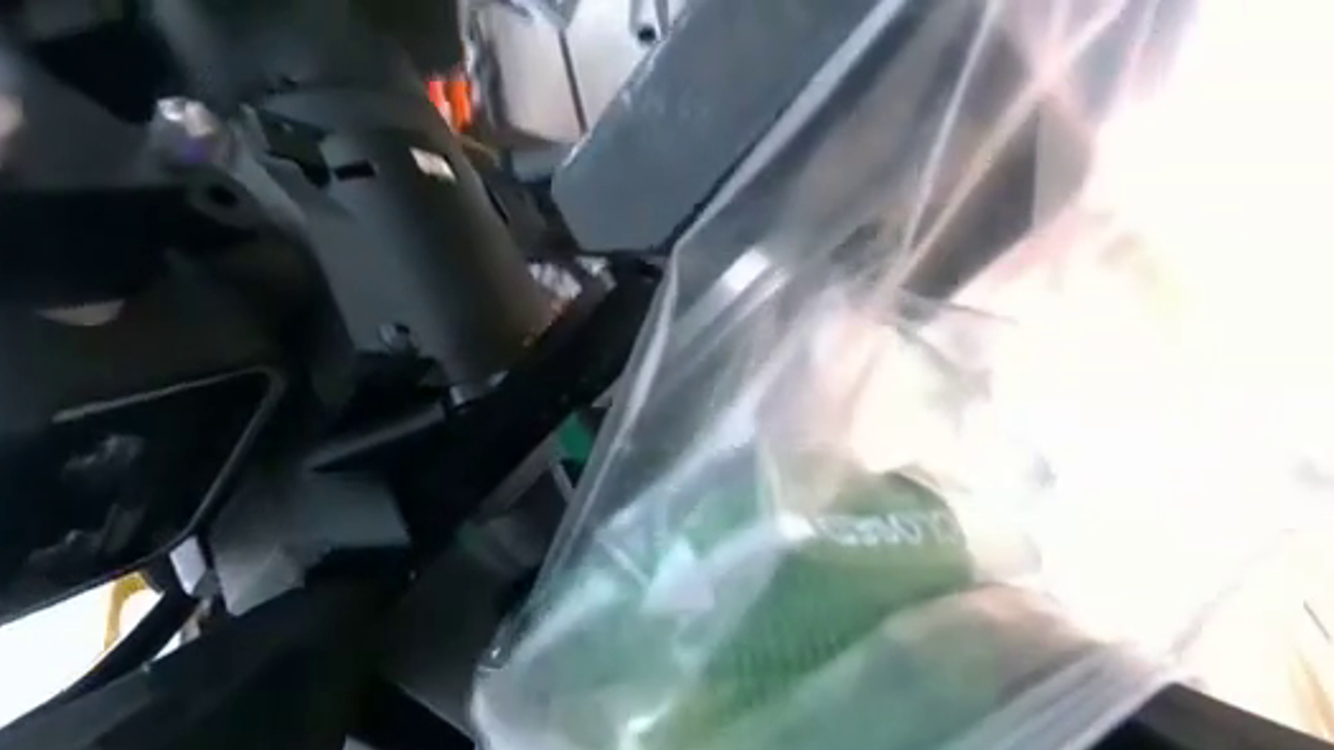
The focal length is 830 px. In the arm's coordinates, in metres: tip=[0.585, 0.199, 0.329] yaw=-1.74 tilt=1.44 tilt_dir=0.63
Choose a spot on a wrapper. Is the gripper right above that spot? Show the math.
Wrapper: at (694, 687)
Going straight down, the gripper lands at: (625, 594)
Error right in the picture: about 0.032 m
Error up in the picture: about -0.016 m
Picture right, in the arm's axes = (cos(yaw), sin(yaw)) = (cos(-1.74), sin(-1.74)) = (-0.168, -0.986)
Picture up, in the arm's axes = (-sin(yaw), cos(yaw)) = (0.986, -0.168)
Move = error right * picture right + error up * picture up = 0.032 * (-0.168, -0.986) + (-0.016) * (0.986, -0.168) = (-0.021, -0.029) m
Goal = tip + move = (0.585, 0.199) + (-0.021, -0.029) = (0.564, 0.170) m
Length of the move = sqrt((-0.021)^2 + (-0.029)^2) = 0.036 m
Lined up (within 0.02 m)? 0.036 >= 0.02, so no
